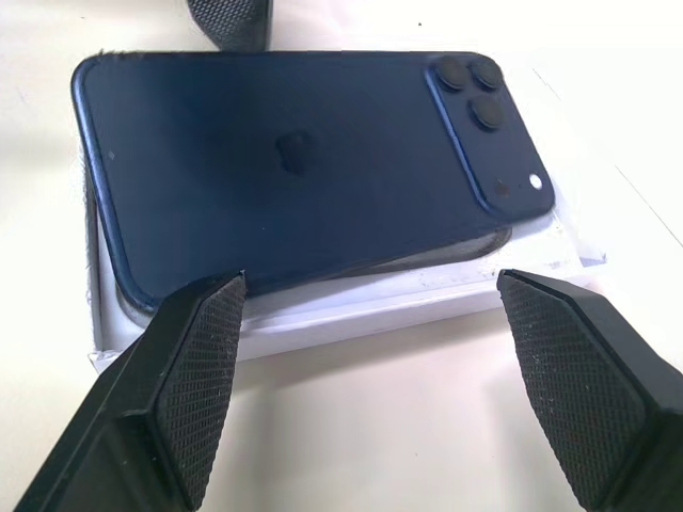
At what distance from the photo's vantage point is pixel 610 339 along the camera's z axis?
65mm

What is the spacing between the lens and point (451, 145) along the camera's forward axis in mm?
149

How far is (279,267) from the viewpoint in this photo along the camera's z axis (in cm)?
10.8

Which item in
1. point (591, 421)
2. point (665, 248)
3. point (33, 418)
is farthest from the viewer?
point (665, 248)

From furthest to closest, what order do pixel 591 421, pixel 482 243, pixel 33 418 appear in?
1. pixel 482 243
2. pixel 33 418
3. pixel 591 421

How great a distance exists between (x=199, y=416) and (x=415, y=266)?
0.084 m

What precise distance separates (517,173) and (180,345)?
0.137m

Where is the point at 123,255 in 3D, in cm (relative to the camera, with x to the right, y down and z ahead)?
(-5.0, 0.0, 9.8)

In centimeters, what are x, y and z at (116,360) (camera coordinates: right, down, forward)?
(-3.3, 1.6, 6.2)

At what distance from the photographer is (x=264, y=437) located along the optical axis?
0.378ft

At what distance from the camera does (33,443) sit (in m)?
0.100

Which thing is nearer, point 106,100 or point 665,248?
point 106,100

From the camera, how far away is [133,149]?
0.349ft

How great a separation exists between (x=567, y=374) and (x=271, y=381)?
0.080 metres

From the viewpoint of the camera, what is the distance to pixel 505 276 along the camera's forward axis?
3.95 inches

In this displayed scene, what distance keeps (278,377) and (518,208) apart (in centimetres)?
10.1

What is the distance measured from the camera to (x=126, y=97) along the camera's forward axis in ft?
0.364

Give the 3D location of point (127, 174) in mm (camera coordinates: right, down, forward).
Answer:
(-52, -20, 104)

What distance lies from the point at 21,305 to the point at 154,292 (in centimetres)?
4.9

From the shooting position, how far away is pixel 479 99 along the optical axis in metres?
0.160

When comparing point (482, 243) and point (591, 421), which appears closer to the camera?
point (591, 421)

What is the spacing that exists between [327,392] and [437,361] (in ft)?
0.132

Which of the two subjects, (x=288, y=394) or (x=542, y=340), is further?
(x=288, y=394)
